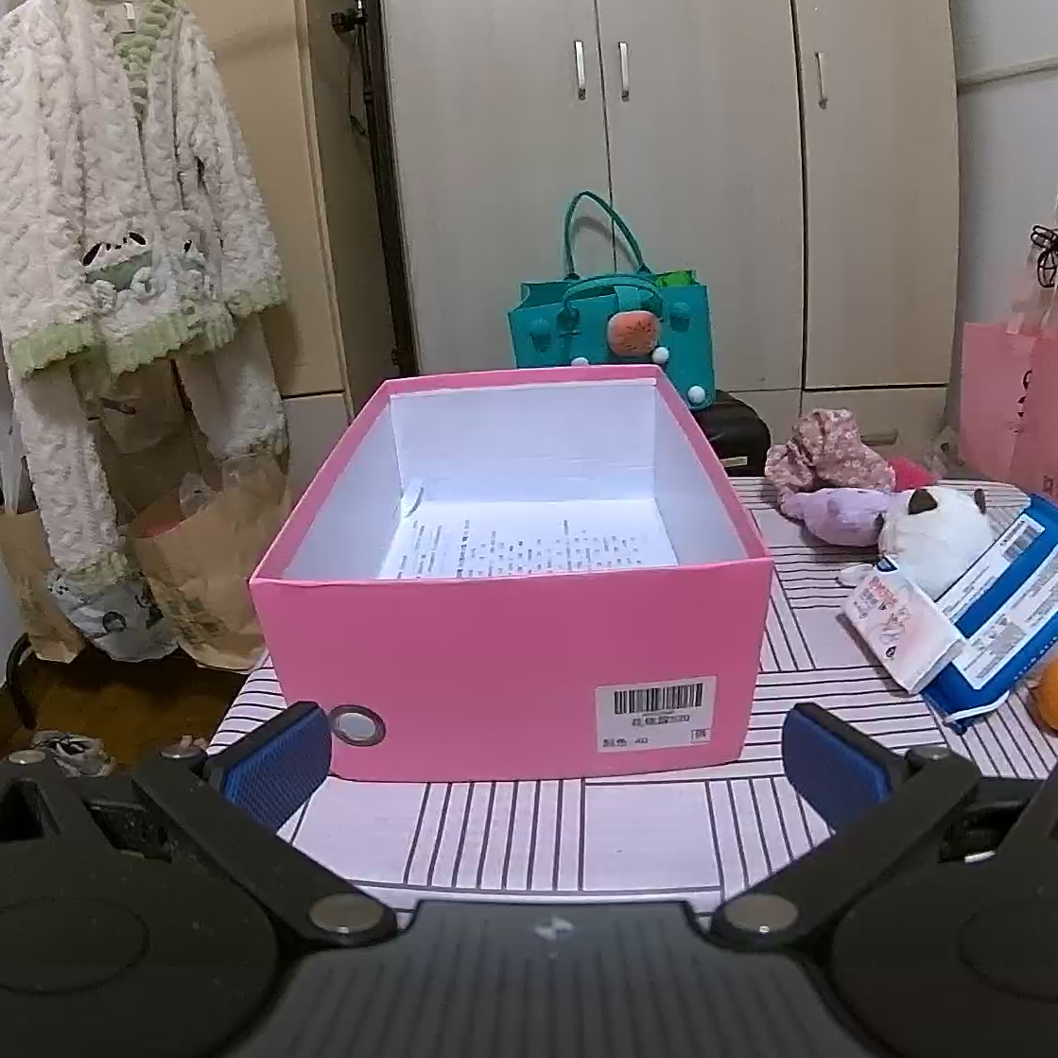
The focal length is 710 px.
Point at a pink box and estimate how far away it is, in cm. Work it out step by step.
Location: (600, 628)
Endpoints: (252, 591), (771, 560)
Span in the image = sqrt((771 - 252)^2 + (591 - 560)^2) = 520 px
Physical span ≈ 19.2 cm
Depth = focal length * physical span / span in the image = 710 * 19.2 / 520 = 26.2 cm
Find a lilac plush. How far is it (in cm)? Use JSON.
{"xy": [842, 517], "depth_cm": 42.3}
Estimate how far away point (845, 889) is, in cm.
5.9
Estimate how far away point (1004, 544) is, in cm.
33.0
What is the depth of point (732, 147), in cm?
101.5
